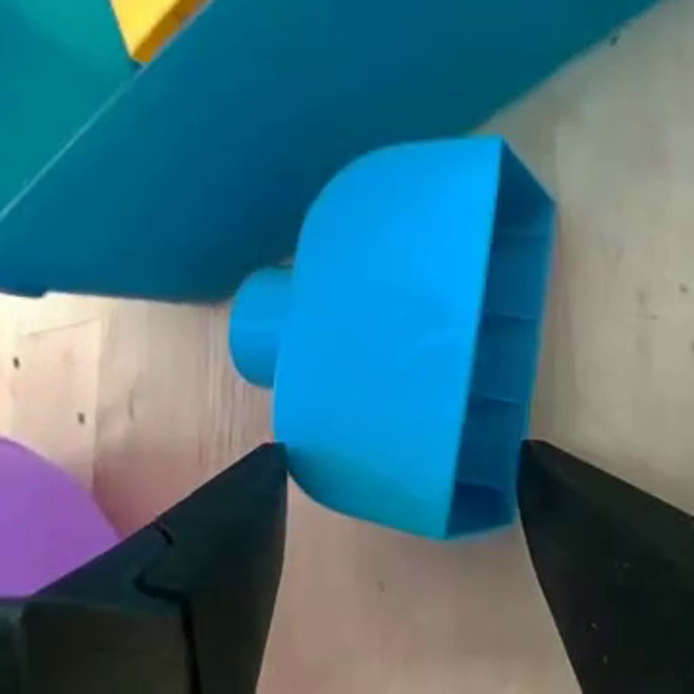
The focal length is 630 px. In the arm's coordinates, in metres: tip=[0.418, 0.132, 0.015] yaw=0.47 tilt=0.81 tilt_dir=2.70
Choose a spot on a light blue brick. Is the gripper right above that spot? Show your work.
Light blue brick: pixel (413, 332)
Spot straight below the gripper: (398, 462)
Error right in the image ~ 0.010 m
Error up in the image ~ 0.018 m
Image right, in the arm's axes = (cos(yaw), sin(yaw)) = (cos(0.47), sin(0.47)) = (0.892, 0.453)
Image up, in the arm's axes = (-sin(yaw), cos(yaw)) = (-0.453, 0.892)
Move = error right * image right + error up * image up = 0.010 * (0.892, 0.453) + 0.018 * (-0.453, 0.892) = (0.001, 0.021) m
Target = tip + move = (0.418, 0.132) + (0.001, 0.021) = (0.419, 0.153) m
Distance to move = sqrt(0.001**2 + 0.021**2) = 0.021 m
Lined up (within 0.02 m)? 0.021 >= 0.02, so no
